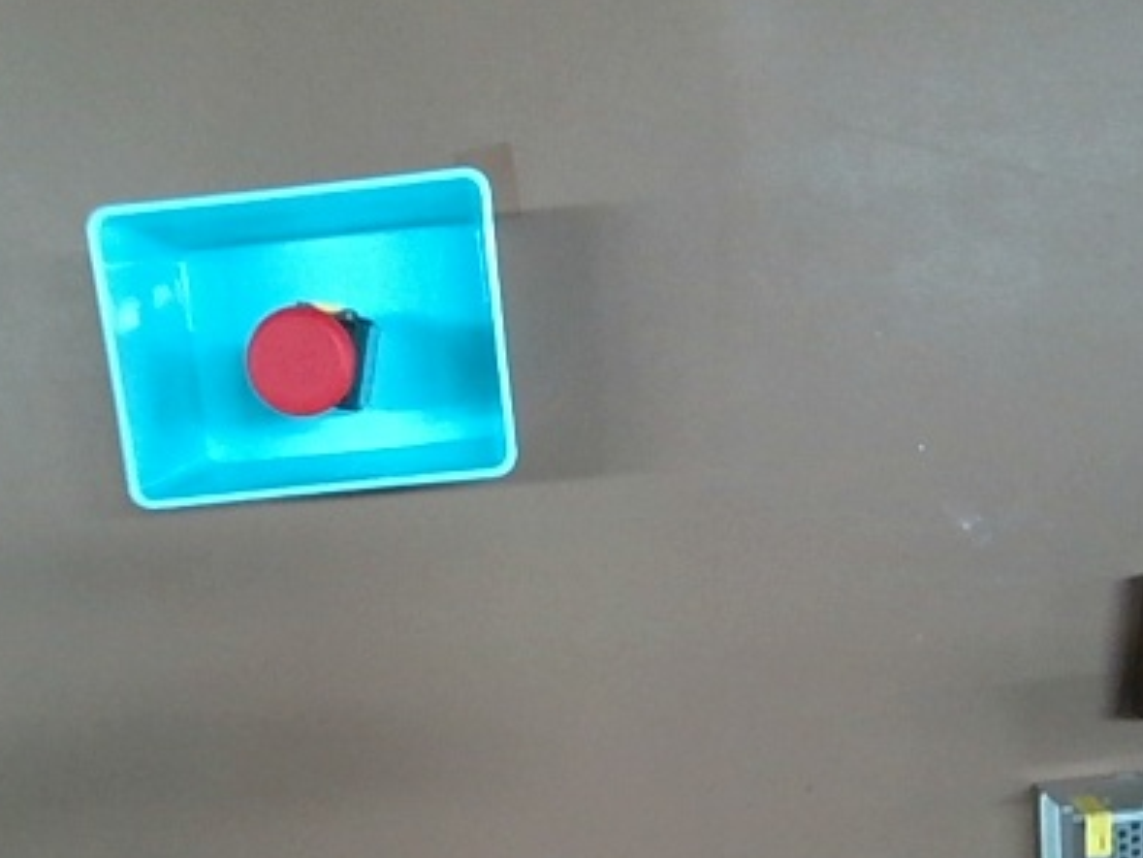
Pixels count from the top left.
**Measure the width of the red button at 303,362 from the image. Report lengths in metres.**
About 0.042 m, judging by the image.

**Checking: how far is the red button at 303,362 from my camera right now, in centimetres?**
Looks like 39.4 cm.

